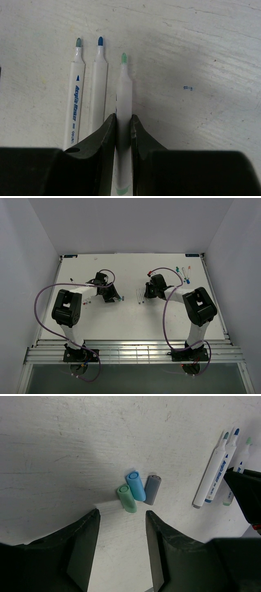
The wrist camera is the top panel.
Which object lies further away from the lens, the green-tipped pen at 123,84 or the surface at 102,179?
The green-tipped pen at 123,84
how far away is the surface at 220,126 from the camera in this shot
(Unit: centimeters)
13.2 centimeters
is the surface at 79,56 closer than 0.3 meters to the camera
Yes
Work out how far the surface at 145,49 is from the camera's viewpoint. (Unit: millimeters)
138 millimeters
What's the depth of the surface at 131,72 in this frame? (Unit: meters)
0.144 meters
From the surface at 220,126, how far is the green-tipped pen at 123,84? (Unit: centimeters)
8.1 centimeters
